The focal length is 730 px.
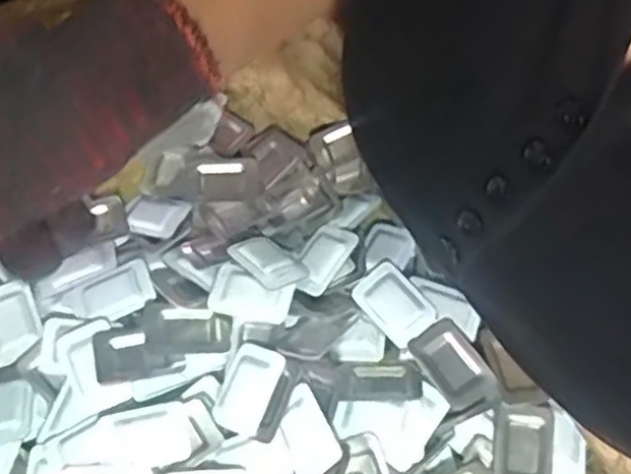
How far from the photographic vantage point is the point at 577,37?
0.23 metres

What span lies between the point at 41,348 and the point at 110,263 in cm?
5.2

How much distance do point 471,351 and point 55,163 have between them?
0.20 meters

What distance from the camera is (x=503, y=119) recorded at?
0.857ft

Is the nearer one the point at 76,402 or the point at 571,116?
the point at 571,116

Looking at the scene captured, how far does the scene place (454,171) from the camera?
11.28 inches

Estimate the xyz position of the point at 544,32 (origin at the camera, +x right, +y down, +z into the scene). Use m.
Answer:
(0.075, -0.067, 0.238)

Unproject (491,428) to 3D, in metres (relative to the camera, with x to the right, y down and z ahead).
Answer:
(0.083, 0.090, 0.341)

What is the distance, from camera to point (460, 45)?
26.2 cm

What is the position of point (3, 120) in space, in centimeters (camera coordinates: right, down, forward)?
(-11.3, -4.2, 27.2)

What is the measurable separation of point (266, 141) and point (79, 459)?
19.4 centimetres

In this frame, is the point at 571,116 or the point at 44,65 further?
the point at 44,65

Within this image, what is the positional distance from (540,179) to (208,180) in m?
0.20

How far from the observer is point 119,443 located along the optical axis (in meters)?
0.34

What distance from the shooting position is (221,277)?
1.210ft

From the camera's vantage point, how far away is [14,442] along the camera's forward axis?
0.34m

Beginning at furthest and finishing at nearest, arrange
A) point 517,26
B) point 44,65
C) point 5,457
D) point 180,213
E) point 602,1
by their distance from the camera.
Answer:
point 180,213
point 5,457
point 44,65
point 517,26
point 602,1

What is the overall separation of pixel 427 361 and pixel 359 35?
0.15m

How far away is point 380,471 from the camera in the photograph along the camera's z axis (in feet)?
1.08

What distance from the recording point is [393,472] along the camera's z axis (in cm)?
32.8

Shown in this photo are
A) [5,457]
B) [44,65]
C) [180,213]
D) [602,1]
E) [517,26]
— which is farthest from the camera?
[180,213]

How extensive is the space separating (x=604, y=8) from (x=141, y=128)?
6.97 inches
